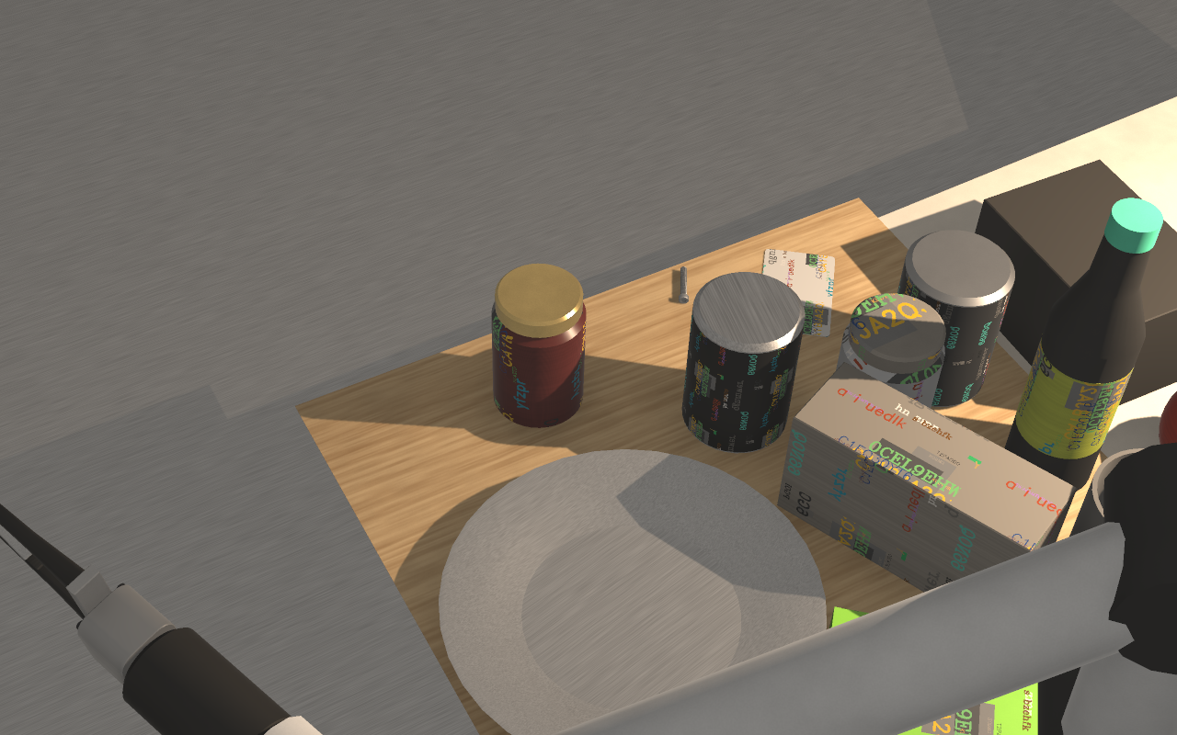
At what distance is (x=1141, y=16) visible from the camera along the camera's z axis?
276.9 cm

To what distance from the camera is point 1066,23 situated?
9.027 ft

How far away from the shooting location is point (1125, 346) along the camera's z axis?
102.9 centimetres

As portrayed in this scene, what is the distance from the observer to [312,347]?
2215mm

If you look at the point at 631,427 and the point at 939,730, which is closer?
the point at 939,730

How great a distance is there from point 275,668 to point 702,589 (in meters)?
0.94

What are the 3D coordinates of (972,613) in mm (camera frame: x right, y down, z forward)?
(152, 97, 659)

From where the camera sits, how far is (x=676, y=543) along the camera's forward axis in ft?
3.58

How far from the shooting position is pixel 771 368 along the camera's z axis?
108.5cm

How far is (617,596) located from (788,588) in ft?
0.36

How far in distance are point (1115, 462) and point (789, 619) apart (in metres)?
0.22

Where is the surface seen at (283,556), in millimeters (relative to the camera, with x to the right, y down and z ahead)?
(-364, 225, 1986)

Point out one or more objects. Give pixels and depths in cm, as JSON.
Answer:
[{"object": "bolt", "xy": [683, 286], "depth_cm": 125.0}, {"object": "plate", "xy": [618, 586], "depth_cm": 106.7}]

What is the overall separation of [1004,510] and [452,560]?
343 millimetres

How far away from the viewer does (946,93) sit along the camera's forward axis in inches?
103.07

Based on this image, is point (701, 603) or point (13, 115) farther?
point (13, 115)

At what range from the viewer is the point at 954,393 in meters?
1.17
